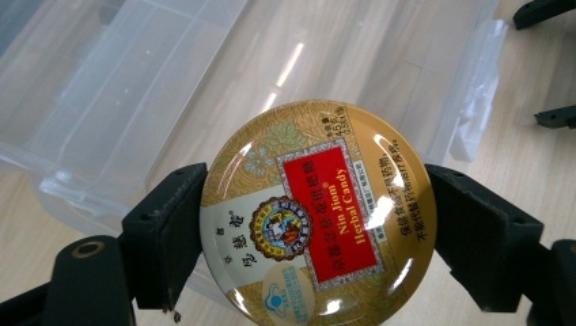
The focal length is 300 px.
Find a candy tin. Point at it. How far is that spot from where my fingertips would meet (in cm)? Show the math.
Where the fingertips would meet: pixel (313, 182), depth ~ 11.4 cm
Candy tin: pixel (318, 208), depth ~ 8.1 cm
Forward = object depth - fingertip depth = 8.1 - 11.4 = -3.3 cm
Right of the fingertips ~ -0.1 cm
Down from the fingertips ~ 0.5 cm
Distance = sqrt(forward**2 + right**2 + down**2) = sqrt((-3.3)**2 + (-0.1)**2 + 0.5**2) = 3.3 cm
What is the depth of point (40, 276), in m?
0.232
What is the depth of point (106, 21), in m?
0.290
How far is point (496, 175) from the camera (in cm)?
24.0
